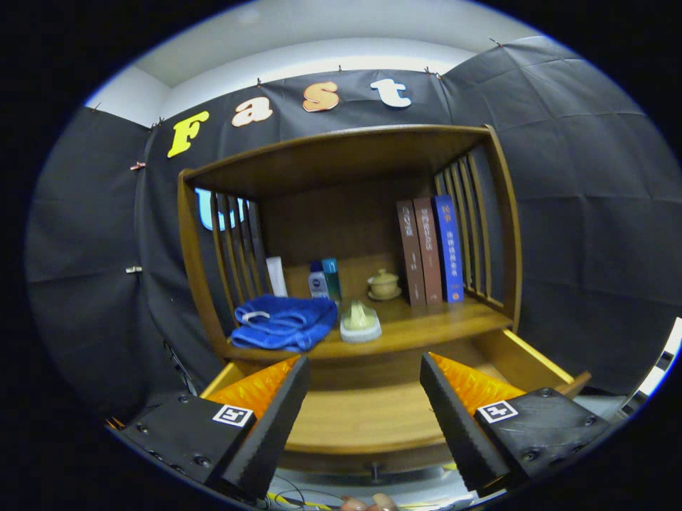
What's the distance from my viewpoint to the wooden drawer at x=367, y=419 (cm)? Just the number.
Answer:
28
Roughly how far is the wooden drawer at x=367, y=419 from the top shelf at x=338, y=152 in the actual scene (cm)? Just the number.
Answer:
51
Find the depth of the top shelf at x=338, y=152. Report lengths in cm. Just the number.
Answer:
36
Is it the case that the small lidded ceramic pot at x=383, y=285 lies farther from the camera than the folded blue towel at x=285, y=323?
Answer:
Yes.
I'd like the distance from the camera to the white tube at x=275, y=276. Report lengths in cm. Just the number.
Answer:
61
